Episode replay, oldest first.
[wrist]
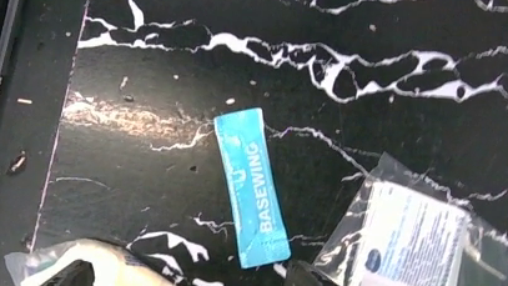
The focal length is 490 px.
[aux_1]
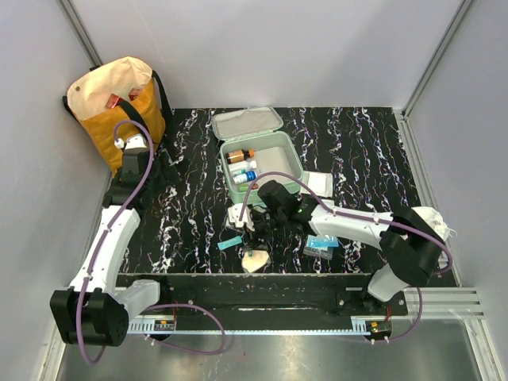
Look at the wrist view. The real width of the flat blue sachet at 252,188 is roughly 2.2 cm.
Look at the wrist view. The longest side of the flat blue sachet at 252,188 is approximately 7.7 cm.
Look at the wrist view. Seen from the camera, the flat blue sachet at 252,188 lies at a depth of 24.0 cm.
